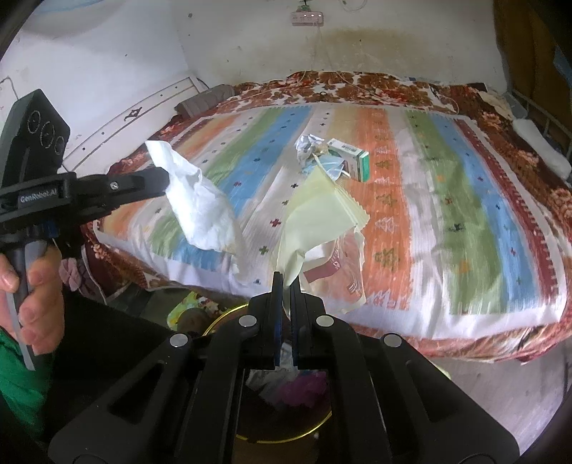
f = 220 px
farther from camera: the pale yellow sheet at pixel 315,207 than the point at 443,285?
No

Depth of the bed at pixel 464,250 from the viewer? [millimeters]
I'd estimate 278 millimeters.

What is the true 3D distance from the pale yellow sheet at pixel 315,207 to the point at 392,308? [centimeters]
Around 25.2 centimeters, point to point.

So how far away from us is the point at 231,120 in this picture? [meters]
Roughly 0.927 meters.

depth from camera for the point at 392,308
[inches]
Depth: 10.8 inches.

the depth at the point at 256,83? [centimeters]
About 121.9 centimeters from the camera.

